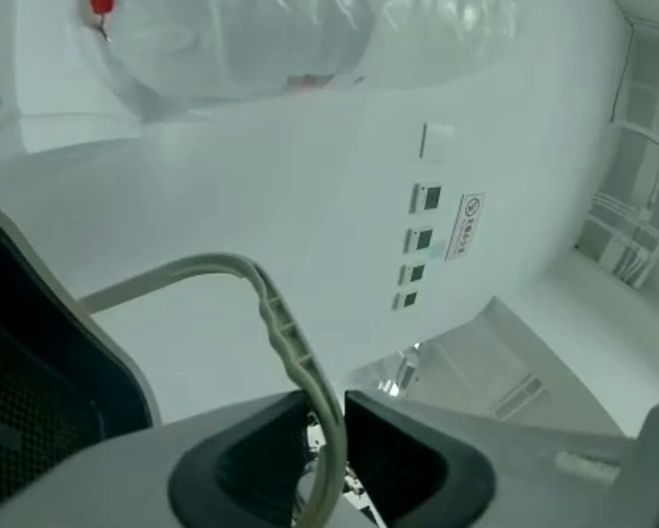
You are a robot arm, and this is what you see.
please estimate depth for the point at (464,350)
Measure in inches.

54.0

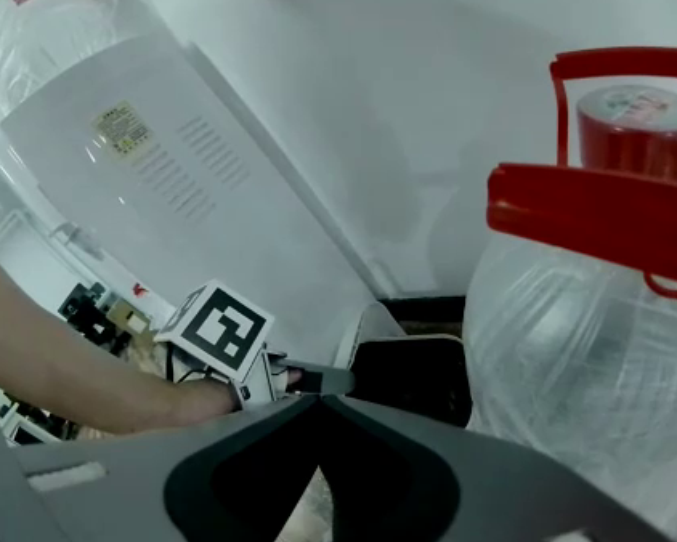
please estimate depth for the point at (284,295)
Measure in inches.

15.7

